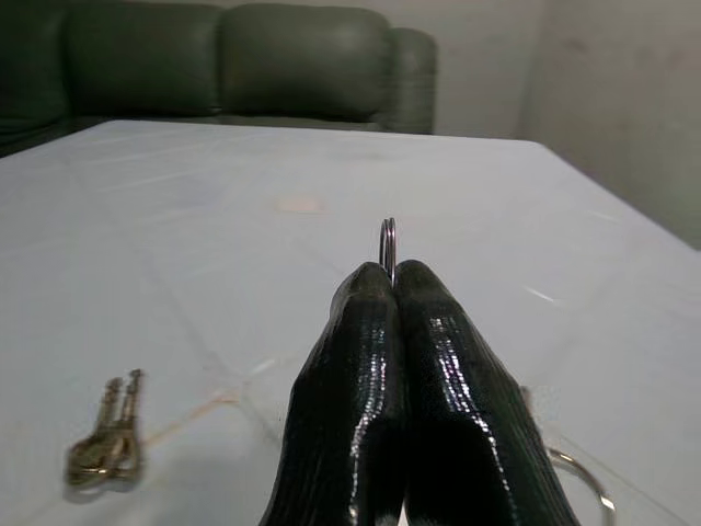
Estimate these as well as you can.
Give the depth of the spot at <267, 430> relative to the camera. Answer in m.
0.191m
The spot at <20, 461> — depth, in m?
0.171m
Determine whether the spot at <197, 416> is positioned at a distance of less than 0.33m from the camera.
yep
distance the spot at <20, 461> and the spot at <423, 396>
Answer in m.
0.186m
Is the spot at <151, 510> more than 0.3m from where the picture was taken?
nope
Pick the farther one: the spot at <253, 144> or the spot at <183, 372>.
the spot at <253, 144>
